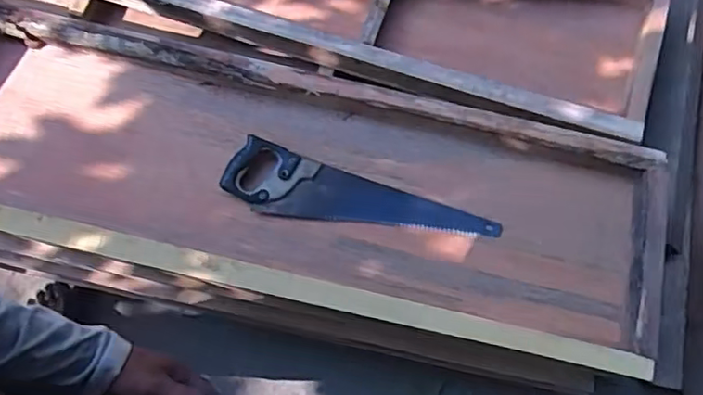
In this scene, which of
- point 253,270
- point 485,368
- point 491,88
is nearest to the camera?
point 253,270

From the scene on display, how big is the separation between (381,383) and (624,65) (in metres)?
0.879

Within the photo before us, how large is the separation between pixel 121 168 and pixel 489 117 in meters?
0.668

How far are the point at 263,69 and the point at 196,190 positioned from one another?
25.1 centimetres

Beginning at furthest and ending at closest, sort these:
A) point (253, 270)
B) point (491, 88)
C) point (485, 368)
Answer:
1. point (491, 88)
2. point (485, 368)
3. point (253, 270)

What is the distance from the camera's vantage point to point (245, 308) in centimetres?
110.7

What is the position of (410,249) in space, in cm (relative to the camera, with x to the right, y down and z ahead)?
(10.5, 9.4, 108.7)

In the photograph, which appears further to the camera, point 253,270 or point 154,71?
point 154,71

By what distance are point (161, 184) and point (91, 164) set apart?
13.4cm

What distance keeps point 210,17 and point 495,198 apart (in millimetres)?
721

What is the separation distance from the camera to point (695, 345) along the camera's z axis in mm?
1270

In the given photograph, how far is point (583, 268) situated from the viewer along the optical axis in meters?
1.088

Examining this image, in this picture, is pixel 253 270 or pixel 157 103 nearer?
pixel 253 270

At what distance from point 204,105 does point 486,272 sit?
602 millimetres

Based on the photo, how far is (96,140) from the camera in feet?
3.659

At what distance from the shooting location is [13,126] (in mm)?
1111

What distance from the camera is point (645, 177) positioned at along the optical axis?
1093mm

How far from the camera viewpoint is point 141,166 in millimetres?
1092

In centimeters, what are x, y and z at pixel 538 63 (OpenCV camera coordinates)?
(42.3, -30.4, 137.6)

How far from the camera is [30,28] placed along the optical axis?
1.115m

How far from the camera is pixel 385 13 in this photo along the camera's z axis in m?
1.340

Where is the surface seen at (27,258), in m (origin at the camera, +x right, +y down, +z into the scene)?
(-0.582, 0.109, 1.089)
